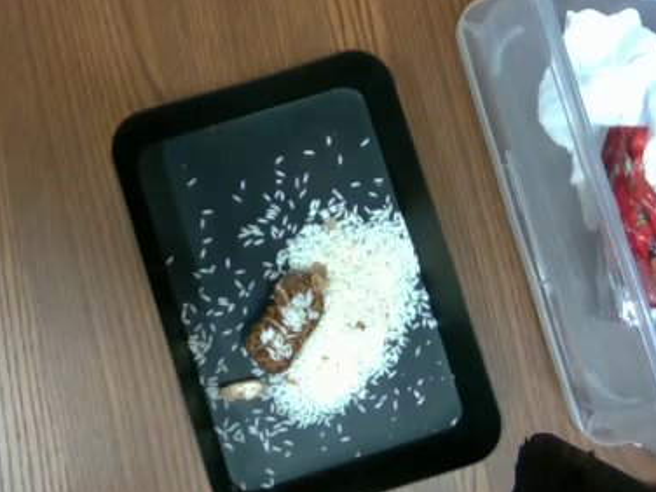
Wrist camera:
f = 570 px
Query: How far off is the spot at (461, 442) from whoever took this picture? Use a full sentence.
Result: Along the camera's viewing axis, the spot at (461, 442) is 15.6 in out.
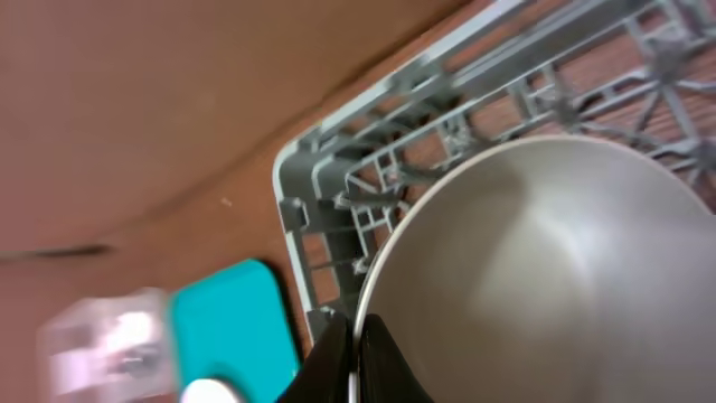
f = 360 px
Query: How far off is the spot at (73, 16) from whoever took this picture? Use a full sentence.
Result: Along the camera's viewing axis, the spot at (73, 16) is 8.8 in out.
